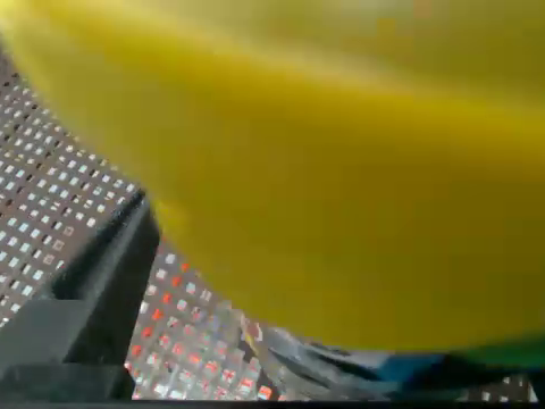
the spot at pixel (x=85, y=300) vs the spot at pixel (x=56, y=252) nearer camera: the spot at pixel (x=85, y=300)
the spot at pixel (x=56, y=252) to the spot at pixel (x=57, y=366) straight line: 24.0 centimeters
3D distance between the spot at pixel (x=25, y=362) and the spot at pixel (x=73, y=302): 1.5 centimeters
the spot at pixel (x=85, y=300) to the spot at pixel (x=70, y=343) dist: 1.1 centimeters
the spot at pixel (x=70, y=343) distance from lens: 7.1 centimeters
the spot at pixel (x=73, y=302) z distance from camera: 8.0 centimeters
